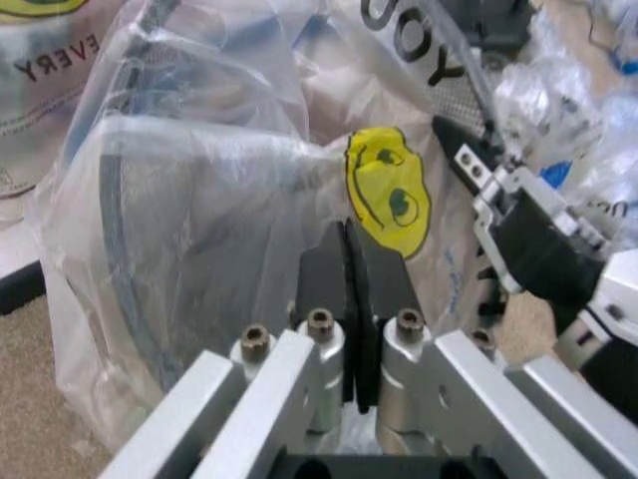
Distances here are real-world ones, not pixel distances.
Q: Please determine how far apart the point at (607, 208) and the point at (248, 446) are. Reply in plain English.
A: Approximately 83.6 centimeters.
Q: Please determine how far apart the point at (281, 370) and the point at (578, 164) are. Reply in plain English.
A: Approximately 87.6 centimeters.
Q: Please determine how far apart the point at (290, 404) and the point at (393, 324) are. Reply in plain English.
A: Approximately 3.7 centimeters.
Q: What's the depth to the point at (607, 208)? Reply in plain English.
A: Around 64.6 centimeters.
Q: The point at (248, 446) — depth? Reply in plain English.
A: Maybe 5.8 centimeters.
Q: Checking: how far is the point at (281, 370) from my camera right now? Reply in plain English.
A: Approximately 7.2 centimeters.
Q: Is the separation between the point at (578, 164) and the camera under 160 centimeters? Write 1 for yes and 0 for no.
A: 1
